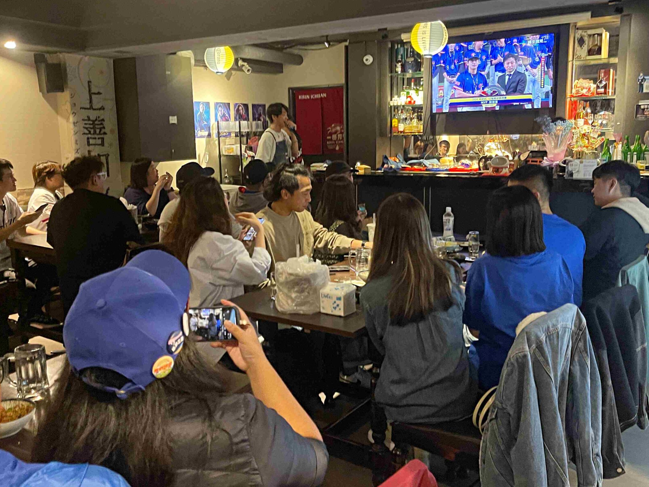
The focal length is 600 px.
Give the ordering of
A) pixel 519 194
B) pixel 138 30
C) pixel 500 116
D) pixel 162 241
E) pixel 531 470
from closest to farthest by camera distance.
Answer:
pixel 531 470 < pixel 519 194 < pixel 162 241 < pixel 138 30 < pixel 500 116

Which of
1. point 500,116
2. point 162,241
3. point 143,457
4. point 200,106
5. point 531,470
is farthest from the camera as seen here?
point 200,106

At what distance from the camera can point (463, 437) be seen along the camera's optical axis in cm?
215

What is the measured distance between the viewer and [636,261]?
2.97 m

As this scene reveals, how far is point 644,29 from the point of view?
691 centimetres

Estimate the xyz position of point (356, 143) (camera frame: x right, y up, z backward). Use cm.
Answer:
(47, 148, -889)

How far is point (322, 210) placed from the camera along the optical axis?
4098 millimetres

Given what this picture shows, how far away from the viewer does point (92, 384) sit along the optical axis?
107 cm

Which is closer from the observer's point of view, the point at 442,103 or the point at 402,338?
the point at 402,338

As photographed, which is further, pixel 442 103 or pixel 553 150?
pixel 442 103

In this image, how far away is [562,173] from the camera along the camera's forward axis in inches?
240

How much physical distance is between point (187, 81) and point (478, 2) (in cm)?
447

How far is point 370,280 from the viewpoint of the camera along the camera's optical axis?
231 centimetres

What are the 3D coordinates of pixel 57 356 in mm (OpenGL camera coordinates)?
(-973, -411, -2178)

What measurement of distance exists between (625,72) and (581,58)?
0.68 meters

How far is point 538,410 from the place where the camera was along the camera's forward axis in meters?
1.93

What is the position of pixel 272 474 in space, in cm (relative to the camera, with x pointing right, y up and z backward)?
(-10, -44, -117)

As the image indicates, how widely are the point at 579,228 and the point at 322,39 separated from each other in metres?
7.04

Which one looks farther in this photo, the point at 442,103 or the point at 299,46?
the point at 299,46

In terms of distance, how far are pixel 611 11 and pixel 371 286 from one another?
20.9ft

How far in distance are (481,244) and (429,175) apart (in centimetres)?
288

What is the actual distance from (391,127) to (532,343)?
726cm

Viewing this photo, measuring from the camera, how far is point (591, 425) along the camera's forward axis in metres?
2.16
